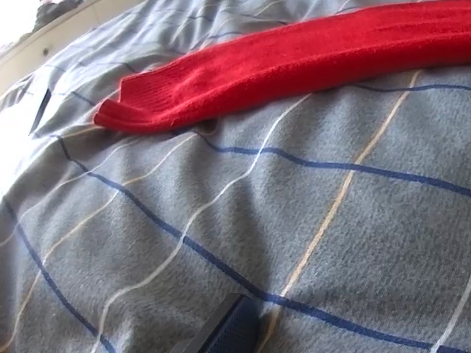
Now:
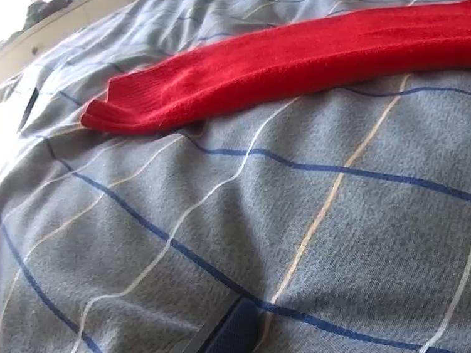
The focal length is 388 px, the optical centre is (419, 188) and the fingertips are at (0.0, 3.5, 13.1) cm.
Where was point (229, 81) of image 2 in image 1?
[240, 79]
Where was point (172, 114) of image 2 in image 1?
[184, 113]
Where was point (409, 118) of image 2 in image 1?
[418, 114]
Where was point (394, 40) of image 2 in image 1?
[403, 36]
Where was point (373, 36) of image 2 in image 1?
[382, 32]
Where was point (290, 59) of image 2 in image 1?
[300, 56]
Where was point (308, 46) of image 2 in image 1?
[317, 43]
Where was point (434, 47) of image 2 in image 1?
[443, 43]
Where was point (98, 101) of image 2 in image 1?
[110, 100]
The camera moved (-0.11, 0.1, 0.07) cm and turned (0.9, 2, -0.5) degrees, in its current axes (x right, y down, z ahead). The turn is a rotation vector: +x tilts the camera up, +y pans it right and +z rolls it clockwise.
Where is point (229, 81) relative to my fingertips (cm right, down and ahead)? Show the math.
Same point in image 1: (240, 79)
Lens distortion: too large to triangulate
Depth ~ 17.2 cm
Right of the camera ~ -9.5 cm
Down from the camera ~ -5.4 cm
From the fingertips = (right, down, depth) - fingertips = (-9.5, -5.4, 17.2) - (0.0, 3.5, 13.1) = (-9.5, -8.9, 4.1) cm
Between the fingers? no
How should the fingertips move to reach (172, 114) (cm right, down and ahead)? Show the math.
Same point in image 1: (184, 113)
Lens distortion: too large to triangulate
Depth ~ 17.0 cm
Right of the camera ~ -12.9 cm
Down from the camera ~ -3.9 cm
From the fingertips = (right, down, depth) - fingertips = (-12.9, -3.9, 17.0) - (0.0, 3.5, 13.1) = (-12.9, -7.4, 3.9) cm
Between the fingers? no
